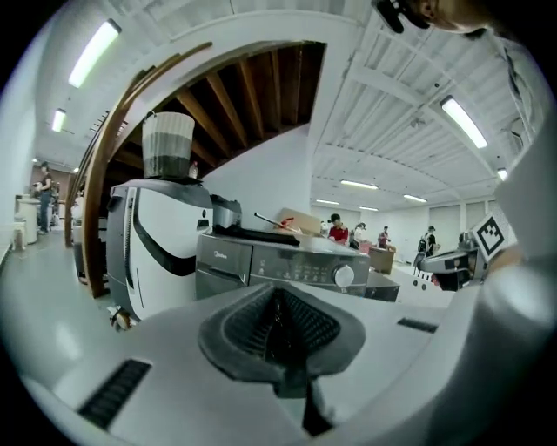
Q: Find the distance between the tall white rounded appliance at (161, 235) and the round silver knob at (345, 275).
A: 0.81 m.
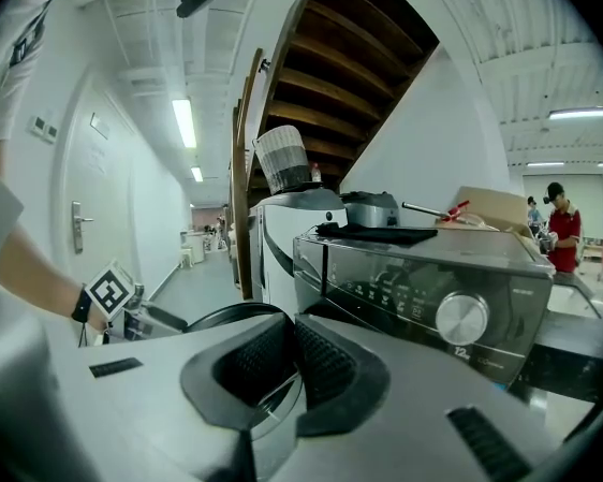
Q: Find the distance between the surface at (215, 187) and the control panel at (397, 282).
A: 4.37 m.
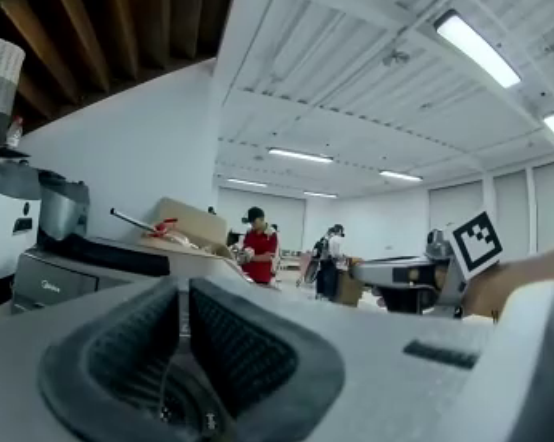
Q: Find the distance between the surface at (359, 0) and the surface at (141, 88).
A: 1.84 m.
